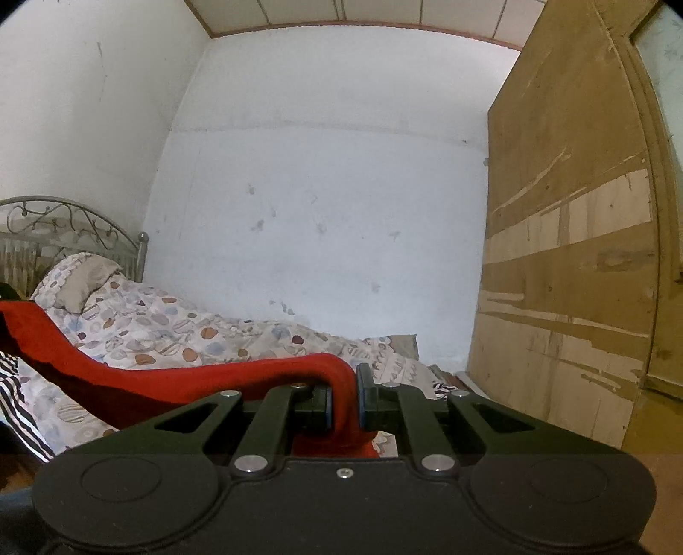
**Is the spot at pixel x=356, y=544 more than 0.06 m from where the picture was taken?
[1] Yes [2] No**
2

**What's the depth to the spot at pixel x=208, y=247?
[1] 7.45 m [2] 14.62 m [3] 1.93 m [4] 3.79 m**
3

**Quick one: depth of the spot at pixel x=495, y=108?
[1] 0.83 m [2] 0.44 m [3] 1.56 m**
3

